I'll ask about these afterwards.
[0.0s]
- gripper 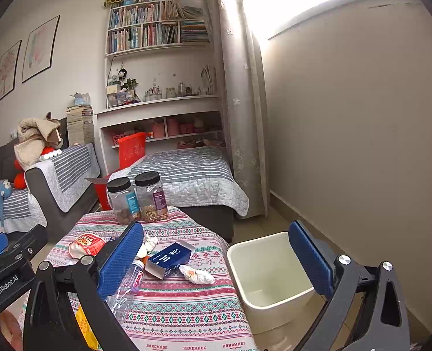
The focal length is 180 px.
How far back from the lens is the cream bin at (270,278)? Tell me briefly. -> The cream bin at (270,278) sits 21.3 inches from the camera.
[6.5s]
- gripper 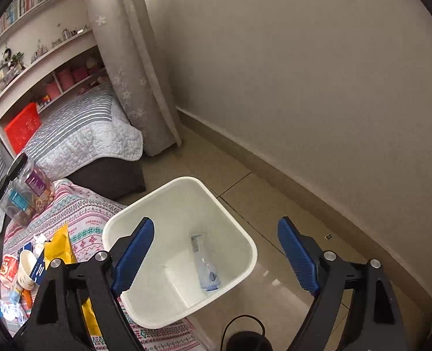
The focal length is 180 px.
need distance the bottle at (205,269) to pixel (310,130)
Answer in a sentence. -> A straight line from the bottle at (205,269) to pixel (310,130) would be 17.1 inches long.
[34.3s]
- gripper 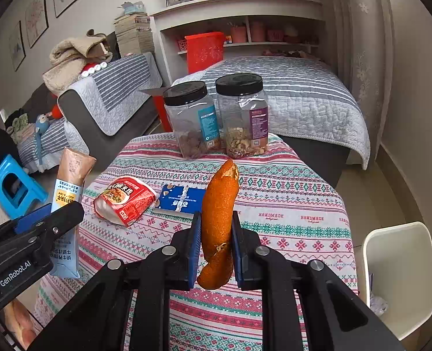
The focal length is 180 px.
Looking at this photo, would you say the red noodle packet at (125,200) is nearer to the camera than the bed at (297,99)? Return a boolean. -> True
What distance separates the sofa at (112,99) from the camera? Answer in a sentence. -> The camera is separated from the sofa at (112,99) by 28.2 inches.
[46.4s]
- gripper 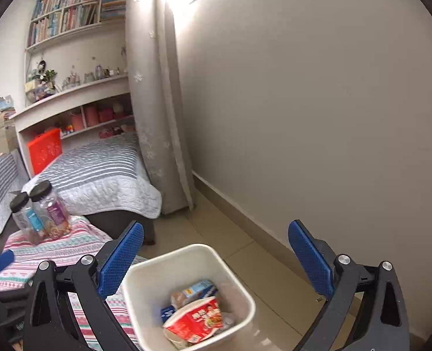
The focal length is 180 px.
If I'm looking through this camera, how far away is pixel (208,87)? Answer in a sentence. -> By my estimate, pixel (208,87) is 27.0 inches from the camera.
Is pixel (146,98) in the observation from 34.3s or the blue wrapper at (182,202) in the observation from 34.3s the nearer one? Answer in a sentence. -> Looking at pixel (146,98) in the observation from 34.3s and the blue wrapper at (182,202) in the observation from 34.3s, the camera sits closer to the blue wrapper at (182,202) in the observation from 34.3s.
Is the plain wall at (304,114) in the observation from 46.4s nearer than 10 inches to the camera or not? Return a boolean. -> False
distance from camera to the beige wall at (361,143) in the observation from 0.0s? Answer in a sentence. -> The distance from the camera to the beige wall at (361,143) in the observation from 0.0s comes out to 18.0 inches.
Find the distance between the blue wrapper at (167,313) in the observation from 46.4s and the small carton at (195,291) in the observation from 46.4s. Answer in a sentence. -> The estimated distance from the small carton at (195,291) in the observation from 46.4s to the blue wrapper at (167,313) in the observation from 46.4s is 5.1 inches.
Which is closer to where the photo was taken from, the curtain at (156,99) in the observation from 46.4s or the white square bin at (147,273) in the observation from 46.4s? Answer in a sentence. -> In the comparison between the curtain at (156,99) in the observation from 46.4s and the white square bin at (147,273) in the observation from 46.4s, the closer to the camera is the white square bin.
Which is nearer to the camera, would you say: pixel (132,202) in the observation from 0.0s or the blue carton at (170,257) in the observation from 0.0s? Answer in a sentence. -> Checking pixel (132,202) in the observation from 0.0s against the blue carton at (170,257) in the observation from 0.0s, the one with less depth is the blue carton at (170,257) in the observation from 0.0s.
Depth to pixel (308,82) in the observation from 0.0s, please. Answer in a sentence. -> The estimated depth of pixel (308,82) in the observation from 0.0s from the camera is 25.2 inches.
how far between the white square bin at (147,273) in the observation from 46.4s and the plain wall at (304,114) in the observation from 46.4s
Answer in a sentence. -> In the real scene, the white square bin at (147,273) in the observation from 46.4s and the plain wall at (304,114) in the observation from 46.4s are separated by 21.0 inches, point to point.
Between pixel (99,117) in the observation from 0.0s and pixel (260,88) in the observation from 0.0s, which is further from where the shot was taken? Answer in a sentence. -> Comparing pixel (99,117) in the observation from 0.0s and pixel (260,88) in the observation from 0.0s, the more distant object is pixel (99,117) in the observation from 0.0s.
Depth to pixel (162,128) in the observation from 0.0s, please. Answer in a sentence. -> The distance from the camera to pixel (162,128) in the observation from 0.0s comes out to 55.7 inches.
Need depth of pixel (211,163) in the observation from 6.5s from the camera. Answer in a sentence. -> Relative to the camera, pixel (211,163) in the observation from 6.5s sits at a depth of 29.3 inches.
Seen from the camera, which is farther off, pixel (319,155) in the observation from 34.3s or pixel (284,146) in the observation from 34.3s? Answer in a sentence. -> Given pixel (319,155) in the observation from 34.3s and pixel (284,146) in the observation from 34.3s, the farther one from the lens is pixel (319,155) in the observation from 34.3s.
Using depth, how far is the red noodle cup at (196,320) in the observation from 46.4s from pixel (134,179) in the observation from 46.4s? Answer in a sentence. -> In the real scene, the red noodle cup at (196,320) in the observation from 46.4s and pixel (134,179) in the observation from 46.4s are separated by 17.9 inches, point to point.
